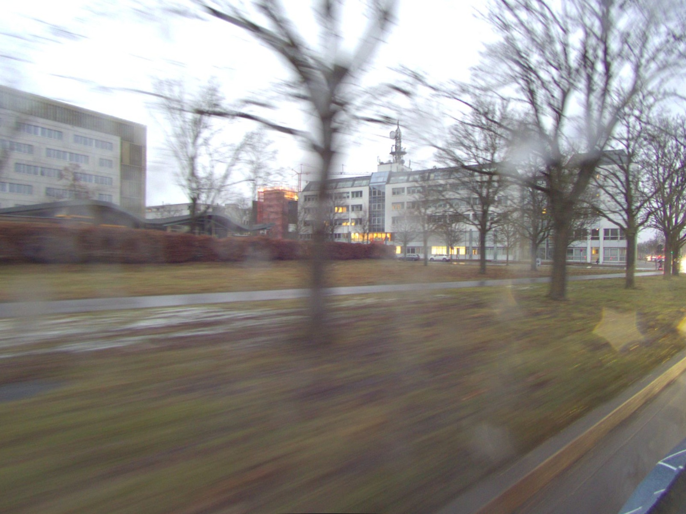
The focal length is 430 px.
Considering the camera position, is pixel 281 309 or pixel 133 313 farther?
pixel 281 309

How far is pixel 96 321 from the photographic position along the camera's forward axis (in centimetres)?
778

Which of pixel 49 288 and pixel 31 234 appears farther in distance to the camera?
pixel 31 234

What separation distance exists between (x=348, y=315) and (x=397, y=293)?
490 centimetres

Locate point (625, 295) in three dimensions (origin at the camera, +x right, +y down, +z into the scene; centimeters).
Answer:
(997, 129, 1535)

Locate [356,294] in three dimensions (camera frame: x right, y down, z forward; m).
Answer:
(0.41, 1.11, 13.00)

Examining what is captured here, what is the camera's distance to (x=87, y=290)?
40.9 feet

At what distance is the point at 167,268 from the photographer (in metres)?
25.5

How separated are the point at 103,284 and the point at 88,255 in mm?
9471

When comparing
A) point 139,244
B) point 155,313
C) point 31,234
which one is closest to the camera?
point 155,313

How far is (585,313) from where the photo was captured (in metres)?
10.3

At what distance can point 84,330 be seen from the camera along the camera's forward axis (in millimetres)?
7101

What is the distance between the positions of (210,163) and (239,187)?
12.9 feet

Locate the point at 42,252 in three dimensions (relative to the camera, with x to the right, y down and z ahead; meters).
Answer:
(-15.30, -0.23, 21.18)

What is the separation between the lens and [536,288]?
1742 cm

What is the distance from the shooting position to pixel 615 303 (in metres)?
12.6

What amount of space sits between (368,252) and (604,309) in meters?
40.1

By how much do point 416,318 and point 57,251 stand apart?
20848mm

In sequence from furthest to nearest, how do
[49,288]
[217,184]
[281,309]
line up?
[217,184], [49,288], [281,309]

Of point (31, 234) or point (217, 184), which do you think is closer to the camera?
point (31, 234)

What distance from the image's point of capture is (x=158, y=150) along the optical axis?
9.04m

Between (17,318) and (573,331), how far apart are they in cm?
1013

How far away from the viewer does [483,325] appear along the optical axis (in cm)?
854
